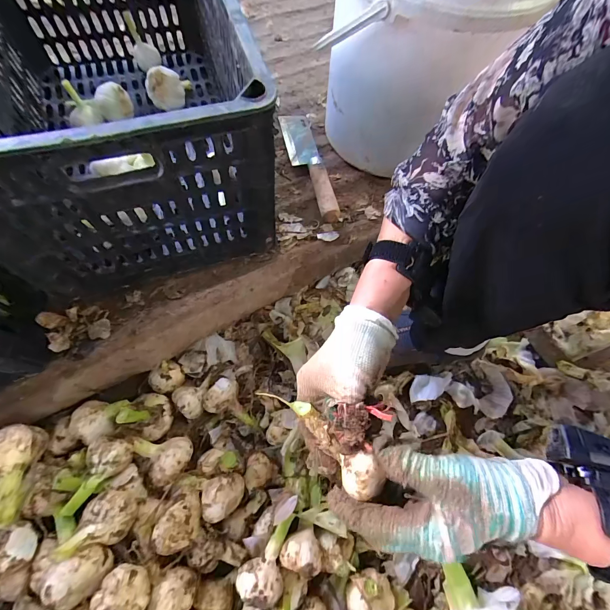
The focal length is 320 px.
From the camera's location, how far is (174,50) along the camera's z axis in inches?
23.14

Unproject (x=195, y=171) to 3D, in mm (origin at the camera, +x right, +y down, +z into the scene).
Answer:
(-105, -127, 302)

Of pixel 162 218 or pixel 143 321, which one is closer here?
pixel 162 218

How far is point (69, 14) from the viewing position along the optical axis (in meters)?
0.494

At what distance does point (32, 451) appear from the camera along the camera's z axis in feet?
1.169

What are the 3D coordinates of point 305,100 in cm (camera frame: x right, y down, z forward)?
(0.1, -40.8, 63.6)

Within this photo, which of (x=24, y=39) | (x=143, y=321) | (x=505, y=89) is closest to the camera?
(x=505, y=89)

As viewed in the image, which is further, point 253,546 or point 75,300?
point 75,300

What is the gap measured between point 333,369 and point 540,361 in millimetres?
432

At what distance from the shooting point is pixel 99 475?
14.13 inches

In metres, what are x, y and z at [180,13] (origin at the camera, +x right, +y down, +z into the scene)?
(-0.212, -0.495, 0.542)

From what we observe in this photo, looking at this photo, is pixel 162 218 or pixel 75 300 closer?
pixel 162 218

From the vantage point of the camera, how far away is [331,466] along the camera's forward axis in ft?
0.916

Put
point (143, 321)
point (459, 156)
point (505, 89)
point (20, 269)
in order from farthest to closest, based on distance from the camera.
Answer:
point (143, 321) > point (20, 269) > point (459, 156) > point (505, 89)

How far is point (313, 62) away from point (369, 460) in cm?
78.7

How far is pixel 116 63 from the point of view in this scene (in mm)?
564

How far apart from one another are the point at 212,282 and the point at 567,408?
0.563m

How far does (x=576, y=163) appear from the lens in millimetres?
202

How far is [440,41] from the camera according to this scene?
1.161ft

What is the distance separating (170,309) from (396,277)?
30.2cm

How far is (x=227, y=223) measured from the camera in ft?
1.299

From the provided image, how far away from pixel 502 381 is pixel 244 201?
0.470m

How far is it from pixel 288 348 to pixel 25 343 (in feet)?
1.036
